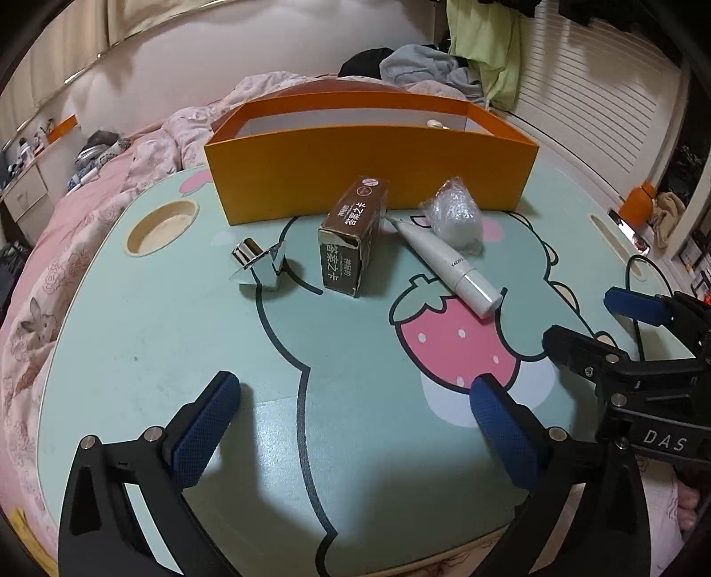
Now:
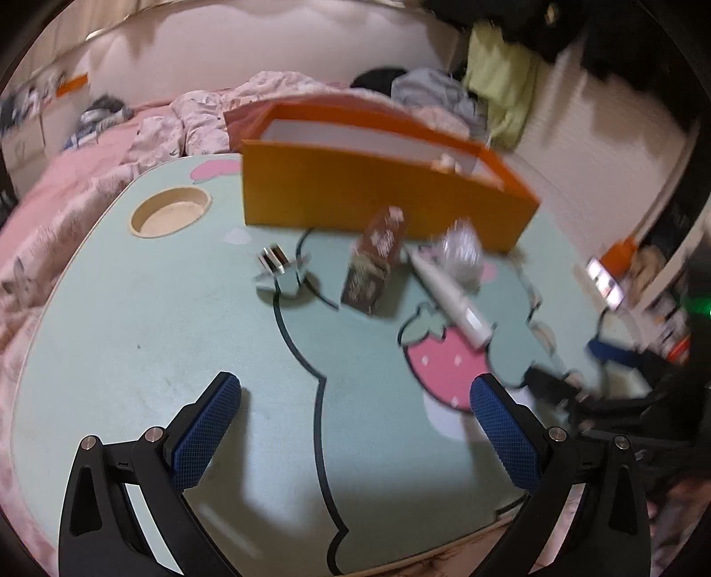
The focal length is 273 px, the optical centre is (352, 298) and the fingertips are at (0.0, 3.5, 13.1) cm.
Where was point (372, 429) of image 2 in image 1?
[361, 421]
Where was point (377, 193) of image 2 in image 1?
[357, 168]
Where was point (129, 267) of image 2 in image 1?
[126, 286]
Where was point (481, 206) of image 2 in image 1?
[472, 163]
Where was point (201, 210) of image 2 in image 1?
[190, 220]
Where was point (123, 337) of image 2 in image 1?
[123, 351]
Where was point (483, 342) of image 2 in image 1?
[488, 310]
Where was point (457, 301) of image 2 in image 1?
[454, 268]
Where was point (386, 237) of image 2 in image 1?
[356, 208]
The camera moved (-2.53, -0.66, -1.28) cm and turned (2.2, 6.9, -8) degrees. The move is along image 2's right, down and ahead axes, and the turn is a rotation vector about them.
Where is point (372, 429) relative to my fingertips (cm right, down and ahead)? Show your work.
In image 1: (361, 421)
Lens distortion: small
With the camera's turn undone = (361, 421) rotated by (-2.2, -6.9, 8) degrees = (310, 432)
Parallax in x = 310 - 372 = -62 px
Pixels from centre = 310 - 352 = -42 px
Depth = (focal length * move right - pixels from centre * move ahead) / parallax = (273 * (-2.53) - (-42) * (-1.28)) / (-62) = (-690.69 - 53.76) / (-62) = -744.45 / (-62) = 12.0 cm
Right of the camera ≈ 0.9 cm
Down from the camera ≈ 6.3 cm
Offset = (right, down, depth) - fingertips = (0.9, 6.3, 12.0) - (0.0, 3.5, 13.1) = (0.9, 2.8, -1.1) cm
Is that point where the fingertips would close? no
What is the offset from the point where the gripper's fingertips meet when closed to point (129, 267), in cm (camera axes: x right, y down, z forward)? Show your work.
In image 1: (126, 286)
Lens distortion: too large to triangulate
Depth by eye ≈ 14.4 cm
Right of the camera ≈ -15.9 cm
Down from the camera ≈ -2.1 cm
Offset = (right, down, depth) - fingertips = (-15.9, -2.1, 14.4) - (0.0, 3.5, 13.1) = (-15.9, -5.6, 1.3) cm
Is that point where the fingertips would close? no
